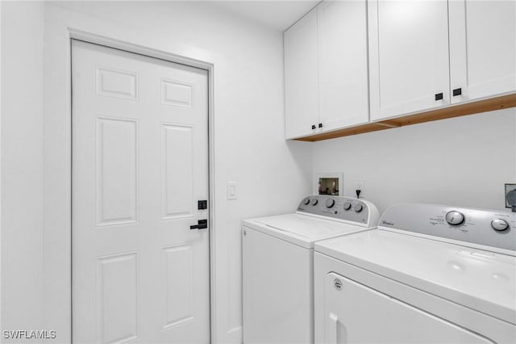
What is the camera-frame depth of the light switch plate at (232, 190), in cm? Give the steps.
Edges: (232, 181), (231, 200)
True size across the view: about 13.4 cm
Size in the image = sqrt((232 - 231)^2 + (200 - 181)^2) = 19 px
Focal length: about 240 px
Distance = focal length * true size / size in the image = 240 * 13.4 / 19 = 169.3 cm
